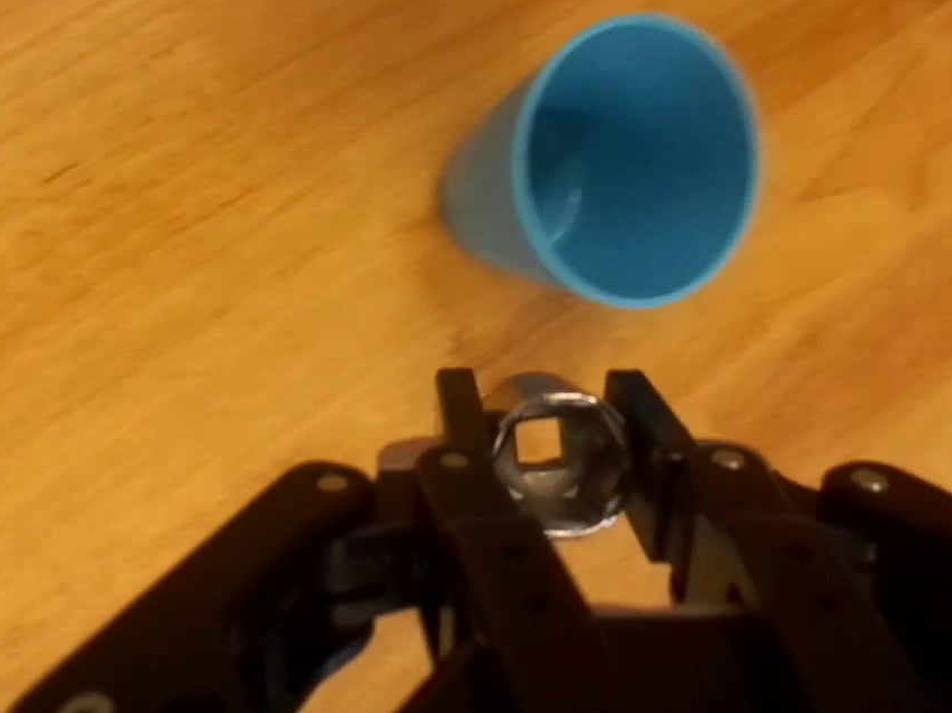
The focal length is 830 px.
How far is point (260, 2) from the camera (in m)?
0.266
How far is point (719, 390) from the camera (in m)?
0.330
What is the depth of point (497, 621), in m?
0.085
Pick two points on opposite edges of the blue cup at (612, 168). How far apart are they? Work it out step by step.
True size ≈ 7.5 cm
Endpoints: (526, 82), (715, 271)
Apparent size = √((715 − 526)² + (271 − 82)²) = 267 px
